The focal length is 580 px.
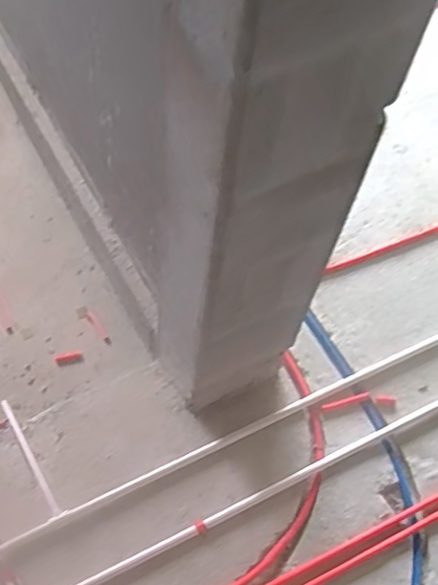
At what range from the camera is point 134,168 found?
1.887m

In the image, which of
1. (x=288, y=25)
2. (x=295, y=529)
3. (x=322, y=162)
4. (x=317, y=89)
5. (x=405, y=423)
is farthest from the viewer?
(x=405, y=423)

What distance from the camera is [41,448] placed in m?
1.563

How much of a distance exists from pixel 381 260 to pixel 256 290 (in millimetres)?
867

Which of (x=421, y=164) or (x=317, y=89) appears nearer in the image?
(x=317, y=89)

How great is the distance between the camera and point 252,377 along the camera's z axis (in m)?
1.668

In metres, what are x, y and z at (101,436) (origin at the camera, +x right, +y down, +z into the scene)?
(-0.336, 0.410, 1.594)

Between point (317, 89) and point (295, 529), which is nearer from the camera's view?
point (317, 89)

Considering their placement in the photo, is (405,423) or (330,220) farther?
(405,423)

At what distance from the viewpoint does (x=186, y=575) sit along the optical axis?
1403 millimetres

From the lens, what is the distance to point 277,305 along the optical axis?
137.0 cm

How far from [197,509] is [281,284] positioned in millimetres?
647

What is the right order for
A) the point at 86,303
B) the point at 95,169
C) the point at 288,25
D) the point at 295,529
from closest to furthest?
the point at 288,25, the point at 295,529, the point at 95,169, the point at 86,303

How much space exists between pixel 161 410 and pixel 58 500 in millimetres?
386

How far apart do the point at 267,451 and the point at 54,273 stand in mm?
1130

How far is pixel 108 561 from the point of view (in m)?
1.370

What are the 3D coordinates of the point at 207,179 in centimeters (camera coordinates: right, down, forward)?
(-2.4, -16.2, 99.1)

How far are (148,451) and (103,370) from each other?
533mm

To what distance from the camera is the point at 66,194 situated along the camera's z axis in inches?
91.19

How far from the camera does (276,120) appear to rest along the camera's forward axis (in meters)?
0.908

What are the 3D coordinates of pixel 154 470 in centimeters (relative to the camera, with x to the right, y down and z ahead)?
(-18.0, 49.2, 153.6)

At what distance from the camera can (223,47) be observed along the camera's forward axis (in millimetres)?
803

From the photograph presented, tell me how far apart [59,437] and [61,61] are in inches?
53.51
